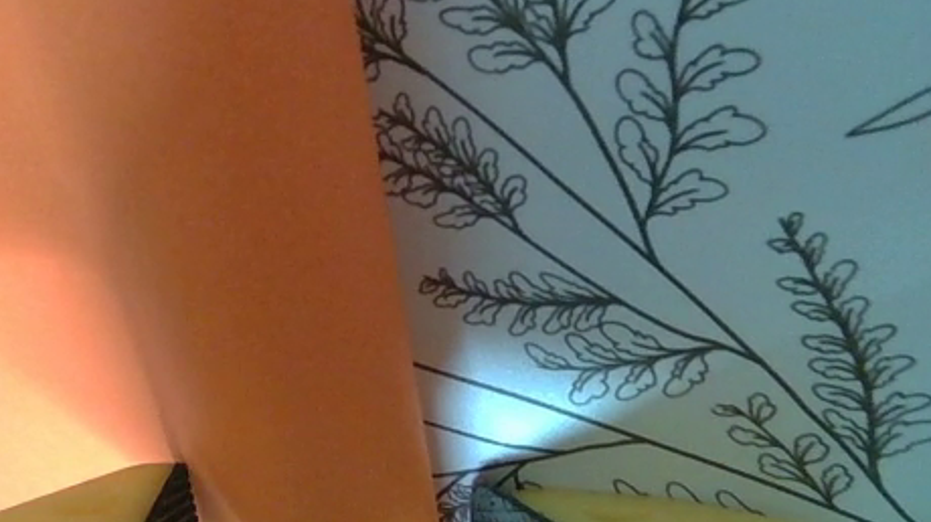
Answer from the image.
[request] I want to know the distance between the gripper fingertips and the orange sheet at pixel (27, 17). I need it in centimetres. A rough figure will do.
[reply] The orange sheet at pixel (27, 17) is located 6 cm from the end effector's fingertips.
